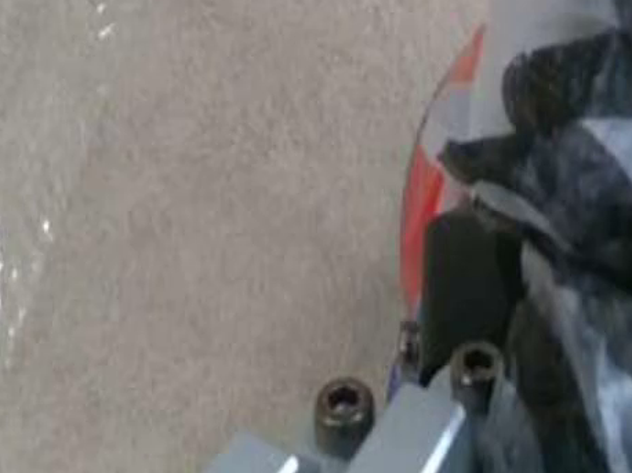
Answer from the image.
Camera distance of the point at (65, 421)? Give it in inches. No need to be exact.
Approximately 16 inches.
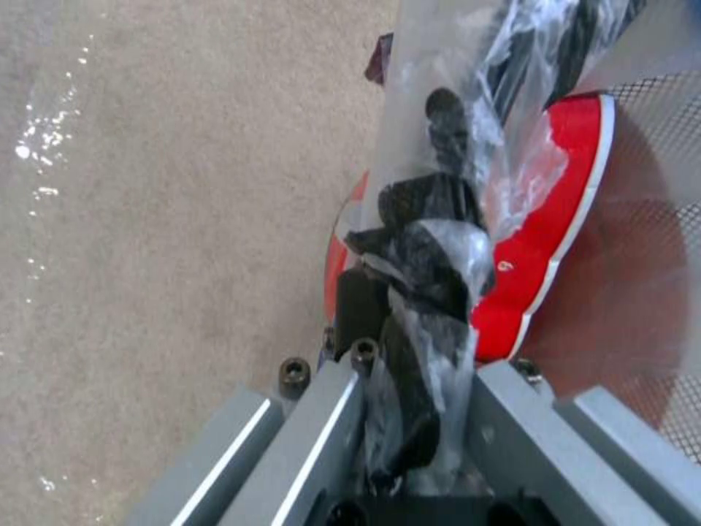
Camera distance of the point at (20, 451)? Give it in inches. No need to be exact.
Approximately 13 inches.
